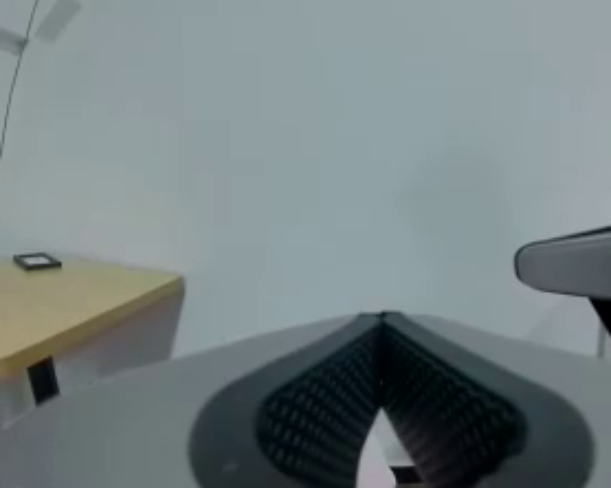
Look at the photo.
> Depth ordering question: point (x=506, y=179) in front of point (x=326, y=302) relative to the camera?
Yep
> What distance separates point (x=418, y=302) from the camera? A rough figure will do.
The depth is 855 mm.
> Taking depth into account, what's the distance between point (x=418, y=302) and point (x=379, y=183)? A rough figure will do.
About 332 mm.
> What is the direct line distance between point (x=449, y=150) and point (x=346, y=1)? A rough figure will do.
Roughly 512 mm.
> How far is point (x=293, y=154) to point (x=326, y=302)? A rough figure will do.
Close to 404 mm.
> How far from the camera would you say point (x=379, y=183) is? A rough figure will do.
I'd estimate 819 mm.
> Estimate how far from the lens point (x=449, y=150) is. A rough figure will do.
763 mm or so.
